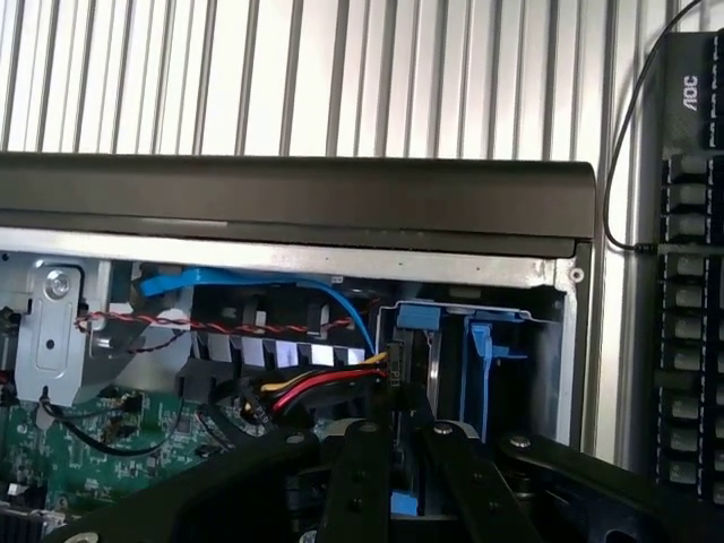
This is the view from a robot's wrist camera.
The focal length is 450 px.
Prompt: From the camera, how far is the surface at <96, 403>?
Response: Around 363 mm

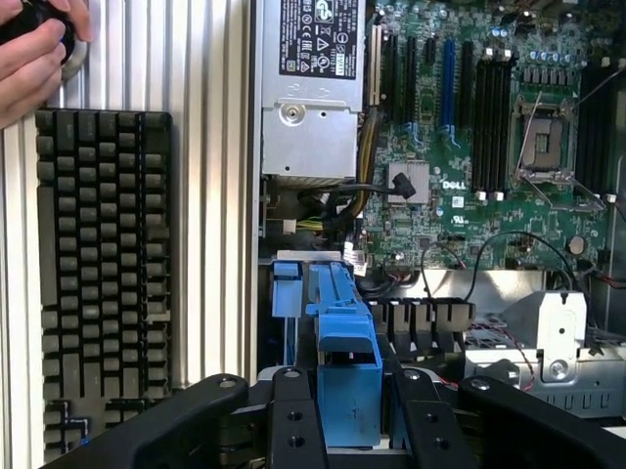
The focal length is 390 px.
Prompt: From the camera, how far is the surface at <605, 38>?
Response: Around 431 mm

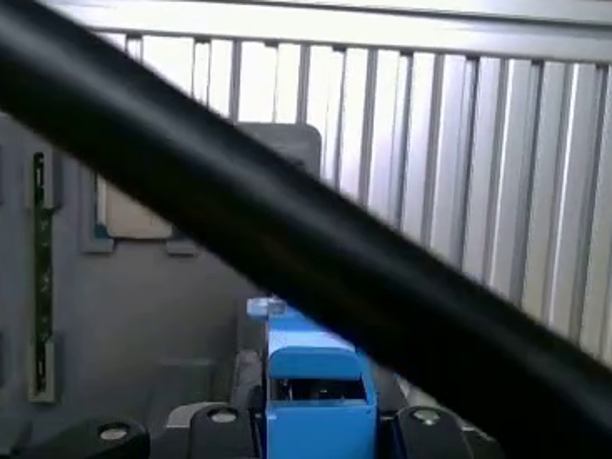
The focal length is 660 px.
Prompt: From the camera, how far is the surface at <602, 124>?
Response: Around 409 mm

